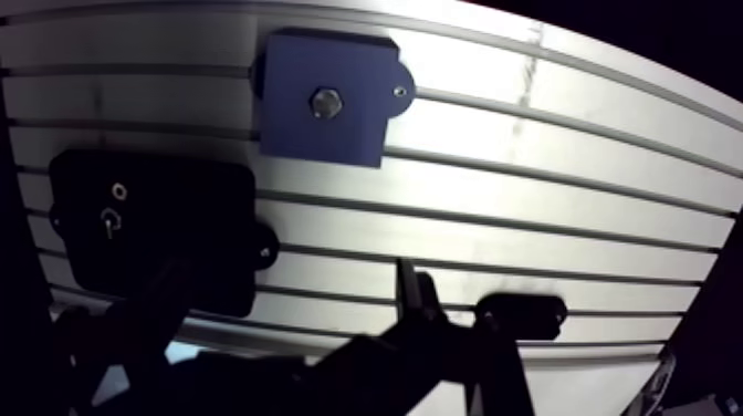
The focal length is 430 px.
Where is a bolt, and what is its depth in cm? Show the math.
Position in the image: (326, 103)
Edge pixels: (311, 104), (342, 104)
Size in pixels = 342 - 311 = 31 px
Real size: about 1.8 cm
Depth = focal length * real size / size in pixels = 430 * 1.8 / 31 = 25.0 cm
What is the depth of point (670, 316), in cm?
43.4
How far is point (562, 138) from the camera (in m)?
0.319
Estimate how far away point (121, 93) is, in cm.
29.2
